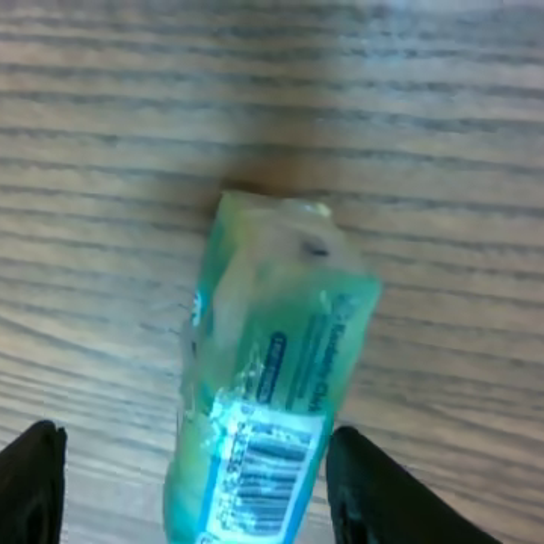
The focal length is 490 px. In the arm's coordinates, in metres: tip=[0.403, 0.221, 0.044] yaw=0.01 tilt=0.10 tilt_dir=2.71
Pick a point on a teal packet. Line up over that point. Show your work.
Teal packet: at (289, 292)
Spot straight below the gripper: (225, 328)
Error right in the picture ~ 0.013 m
Error up in the picture ~ 0.036 m
Picture right, in the arm's axes = (cos(yaw), sin(yaw)) = (cos(0.01), sin(0.01)) = (1.000, 0.010)
Picture up, in the arm's axes = (-sin(yaw), cos(yaw)) = (-0.010, 1.000)
Move = error right * picture right + error up * picture up = 0.013 * (1.000, 0.010) + 0.036 * (-0.010, 1.000) = (0.013, 0.036) m
Goal = tip + move = (0.403, 0.221) + (0.013, 0.036) = (0.416, 0.257) m
Length of the move = sqrt(0.013**2 + 0.036**2) = 0.038 m
Already lined up (within 0.02 m)? 0.038 >= 0.02, so no
